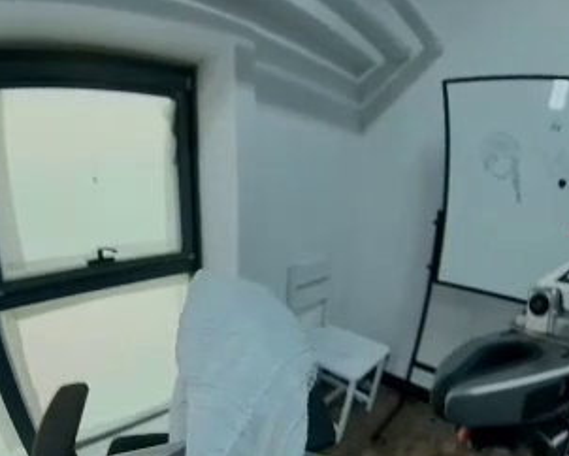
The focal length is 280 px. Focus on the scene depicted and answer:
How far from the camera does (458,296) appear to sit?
144.9cm

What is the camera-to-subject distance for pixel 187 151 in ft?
3.948

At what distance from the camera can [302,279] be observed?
56.71 inches

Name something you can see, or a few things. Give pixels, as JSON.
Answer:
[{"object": "cloth", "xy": [242, 419]}]

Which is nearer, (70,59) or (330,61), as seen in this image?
(70,59)

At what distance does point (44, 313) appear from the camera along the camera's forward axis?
30.16 inches

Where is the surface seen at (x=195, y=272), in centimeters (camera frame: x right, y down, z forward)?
(-40.4, 19.6, 124.9)

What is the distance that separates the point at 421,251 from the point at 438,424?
976 millimetres

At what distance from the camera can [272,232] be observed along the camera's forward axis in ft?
4.140

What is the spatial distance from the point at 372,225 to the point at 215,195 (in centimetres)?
105.1

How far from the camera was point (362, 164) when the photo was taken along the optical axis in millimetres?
1834

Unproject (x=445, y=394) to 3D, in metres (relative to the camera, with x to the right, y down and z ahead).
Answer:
(0.108, 0.097, 0.158)

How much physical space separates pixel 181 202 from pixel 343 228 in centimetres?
93.7

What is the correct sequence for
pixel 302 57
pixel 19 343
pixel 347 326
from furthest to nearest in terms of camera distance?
pixel 347 326 > pixel 302 57 > pixel 19 343

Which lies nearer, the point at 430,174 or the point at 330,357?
the point at 330,357

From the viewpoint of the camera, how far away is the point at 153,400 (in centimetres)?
113.5

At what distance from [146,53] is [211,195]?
24.69 inches

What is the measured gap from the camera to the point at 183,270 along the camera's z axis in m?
1.207
